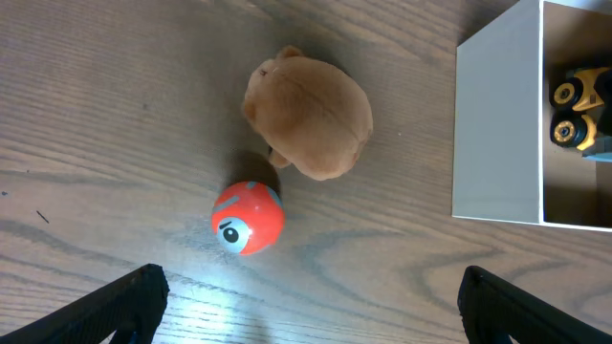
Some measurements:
**Turning the image 90 degrees clockwise, in which half would the box at pixel (526, 182) land, bottom or top?
A: bottom
B: top**
A: bottom

**Would making a life-size cutout of the eye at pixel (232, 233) as large as the brown plush toy really is require scaling it up?
A: no
B: yes**
B: yes

